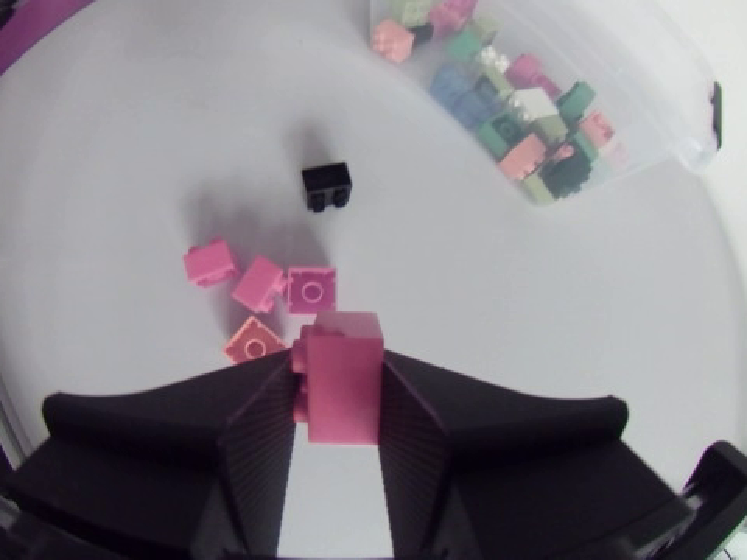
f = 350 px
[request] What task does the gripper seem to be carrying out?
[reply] Picking up toy bricks
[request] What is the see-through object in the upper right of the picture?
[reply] A clear plastic container
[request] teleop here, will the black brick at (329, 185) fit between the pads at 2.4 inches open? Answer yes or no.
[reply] Yes
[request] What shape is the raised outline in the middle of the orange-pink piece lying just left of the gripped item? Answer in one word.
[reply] Circle
